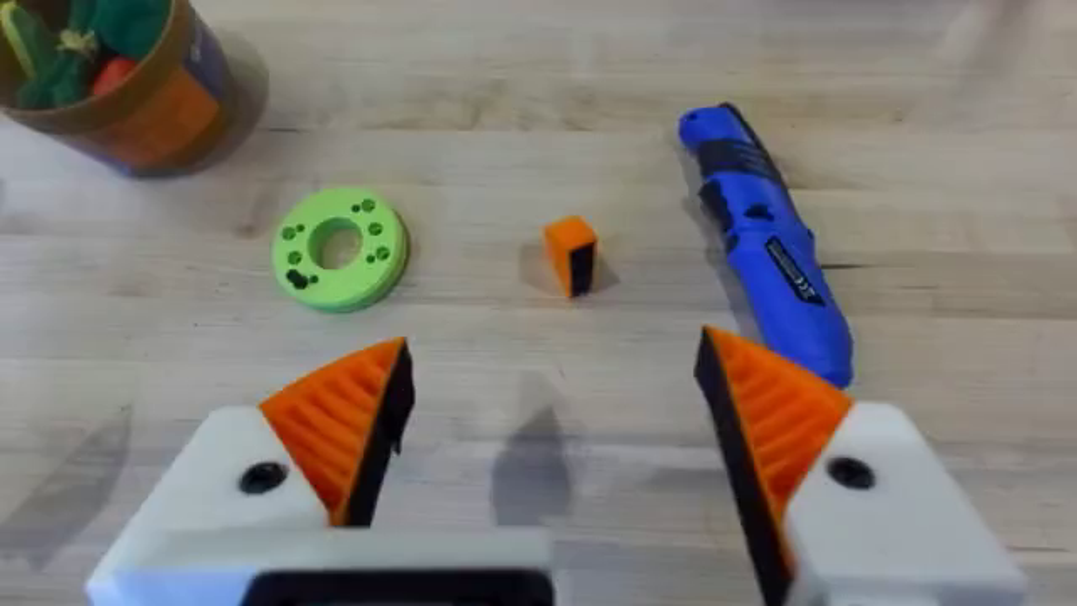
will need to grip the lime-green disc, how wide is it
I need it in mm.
~92 mm

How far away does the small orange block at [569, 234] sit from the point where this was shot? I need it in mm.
~348 mm

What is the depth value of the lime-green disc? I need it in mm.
~410 mm

